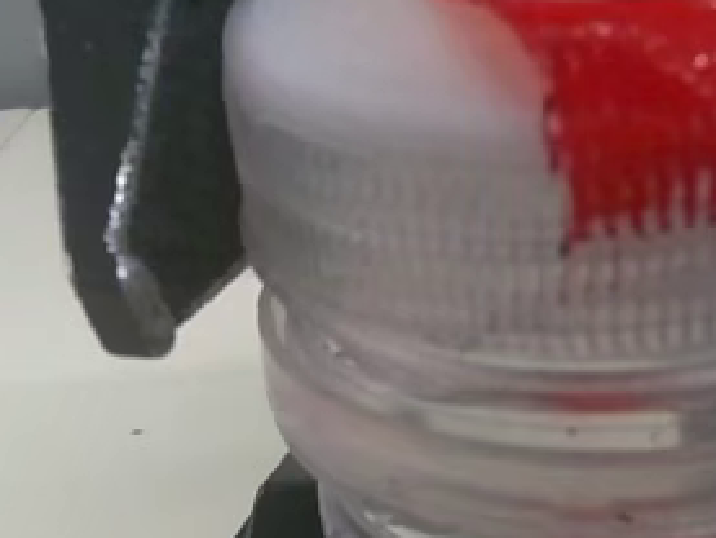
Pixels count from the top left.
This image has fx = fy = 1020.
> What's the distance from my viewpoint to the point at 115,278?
5.5 cm.
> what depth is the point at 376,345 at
5.2 cm.
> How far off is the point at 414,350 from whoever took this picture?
5.1 cm.
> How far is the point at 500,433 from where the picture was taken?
5.1 cm.
